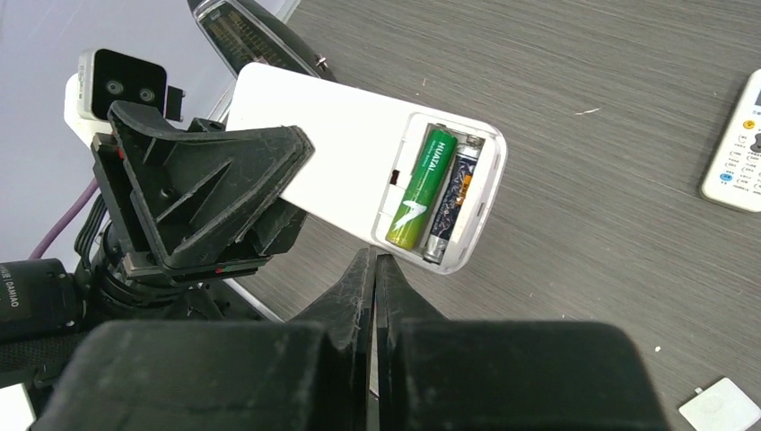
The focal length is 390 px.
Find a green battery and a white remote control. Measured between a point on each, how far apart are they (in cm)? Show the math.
Green battery: at (407, 224), depth ~ 13.6 cm
White remote control: at (730, 188), depth ~ 33.7 cm
Gap across the image ~ 29.8 cm
Depth gap = 33.7 - 13.6 = 20.1 cm
Distance = sqrt(gap across the image**2 + depth gap**2) = sqrt(29.8**2 + 20.1**2) = 35.9 cm
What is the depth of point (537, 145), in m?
0.418
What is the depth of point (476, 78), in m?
0.457
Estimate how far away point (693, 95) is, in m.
0.383
